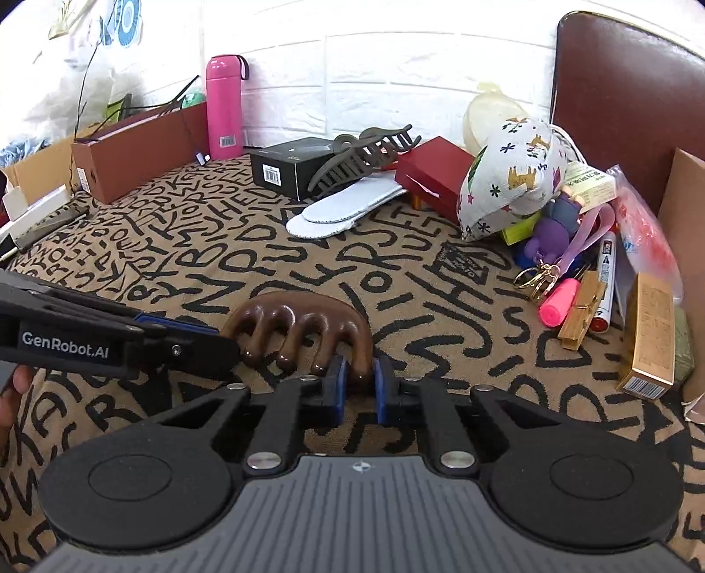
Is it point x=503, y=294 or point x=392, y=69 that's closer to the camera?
point x=503, y=294
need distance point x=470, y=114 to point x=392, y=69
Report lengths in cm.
16.3
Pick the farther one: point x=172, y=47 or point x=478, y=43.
point x=172, y=47
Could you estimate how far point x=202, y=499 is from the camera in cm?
4.2
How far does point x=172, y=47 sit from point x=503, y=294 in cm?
88.1
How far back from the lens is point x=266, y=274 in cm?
23.4
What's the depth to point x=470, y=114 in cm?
28.7
